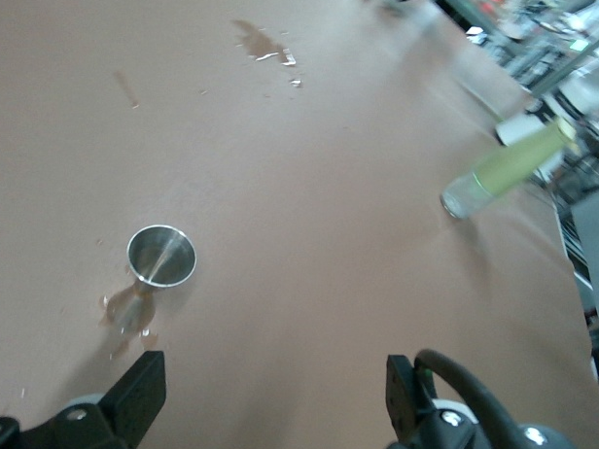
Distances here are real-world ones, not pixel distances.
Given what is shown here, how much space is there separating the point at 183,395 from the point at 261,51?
58.8 cm

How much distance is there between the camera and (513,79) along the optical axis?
1630 mm

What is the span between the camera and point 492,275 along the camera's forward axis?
707 millimetres

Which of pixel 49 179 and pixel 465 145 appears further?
pixel 465 145

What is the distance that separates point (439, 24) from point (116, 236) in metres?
1.50

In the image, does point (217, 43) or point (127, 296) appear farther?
point (217, 43)

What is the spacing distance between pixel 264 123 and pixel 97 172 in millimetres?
267

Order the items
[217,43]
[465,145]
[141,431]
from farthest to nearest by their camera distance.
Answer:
[465,145]
[217,43]
[141,431]

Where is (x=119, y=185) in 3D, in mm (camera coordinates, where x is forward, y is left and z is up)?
(404, 194, 42)

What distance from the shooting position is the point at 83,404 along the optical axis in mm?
109

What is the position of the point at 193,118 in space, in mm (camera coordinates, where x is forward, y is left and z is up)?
(512, 144, 144)

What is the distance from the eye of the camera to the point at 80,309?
324mm

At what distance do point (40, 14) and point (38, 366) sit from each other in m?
0.43

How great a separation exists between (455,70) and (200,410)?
1.29 m

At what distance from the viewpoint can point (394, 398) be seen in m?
0.14

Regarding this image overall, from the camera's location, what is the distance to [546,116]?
3.345ft

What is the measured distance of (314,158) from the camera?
1.994 ft

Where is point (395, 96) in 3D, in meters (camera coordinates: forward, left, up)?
(0.889, -0.225, 0.301)

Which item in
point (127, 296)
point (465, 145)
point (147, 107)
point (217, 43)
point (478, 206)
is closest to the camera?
point (127, 296)

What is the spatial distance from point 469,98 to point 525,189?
34.6 cm

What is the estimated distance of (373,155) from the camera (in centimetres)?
70.6

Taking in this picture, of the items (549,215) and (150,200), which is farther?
(549,215)

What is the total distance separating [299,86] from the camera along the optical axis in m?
0.69
